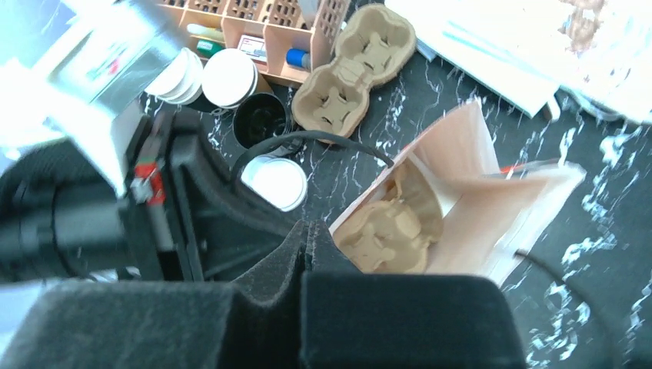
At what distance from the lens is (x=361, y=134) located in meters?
0.540

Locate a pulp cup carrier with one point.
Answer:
(384, 227)

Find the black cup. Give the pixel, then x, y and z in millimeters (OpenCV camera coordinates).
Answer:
[261, 121], at (-103, -105, 528)

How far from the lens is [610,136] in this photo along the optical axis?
44.1 cm

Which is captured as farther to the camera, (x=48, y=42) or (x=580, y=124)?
(x=48, y=42)

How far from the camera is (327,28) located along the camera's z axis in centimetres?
52.3

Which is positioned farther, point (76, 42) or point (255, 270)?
point (76, 42)

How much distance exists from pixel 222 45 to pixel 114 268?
502 mm

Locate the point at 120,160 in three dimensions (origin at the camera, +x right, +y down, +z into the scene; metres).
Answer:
(-0.085, -0.011, 0.137)

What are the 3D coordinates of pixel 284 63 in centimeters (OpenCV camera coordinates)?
(-7.4, -21.8, 58.2)

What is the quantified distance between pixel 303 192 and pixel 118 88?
1.405ft

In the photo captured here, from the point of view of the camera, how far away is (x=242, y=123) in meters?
0.506

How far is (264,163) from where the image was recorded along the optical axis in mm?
557

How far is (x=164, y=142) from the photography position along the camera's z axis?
15.5 centimetres

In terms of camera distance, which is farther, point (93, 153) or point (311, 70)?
point (311, 70)

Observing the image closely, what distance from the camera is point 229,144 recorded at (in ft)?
1.997

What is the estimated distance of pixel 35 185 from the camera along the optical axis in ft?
0.518

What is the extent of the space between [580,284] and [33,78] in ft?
1.862

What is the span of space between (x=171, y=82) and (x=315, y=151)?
239 millimetres
